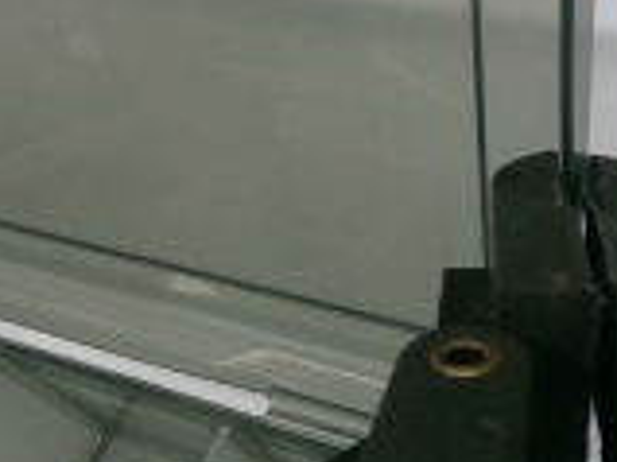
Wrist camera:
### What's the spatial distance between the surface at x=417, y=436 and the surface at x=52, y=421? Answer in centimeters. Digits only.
13.2

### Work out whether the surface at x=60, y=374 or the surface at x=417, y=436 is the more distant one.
surface at x=60, y=374

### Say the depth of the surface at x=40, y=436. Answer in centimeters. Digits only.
17.8

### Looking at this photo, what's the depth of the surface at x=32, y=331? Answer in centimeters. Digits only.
16.3

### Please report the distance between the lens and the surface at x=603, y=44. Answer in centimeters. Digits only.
21.1

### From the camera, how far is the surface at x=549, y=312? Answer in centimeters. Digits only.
7.4

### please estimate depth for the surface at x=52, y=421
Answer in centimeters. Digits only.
18.0

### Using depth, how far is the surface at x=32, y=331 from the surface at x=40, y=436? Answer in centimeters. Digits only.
2.7

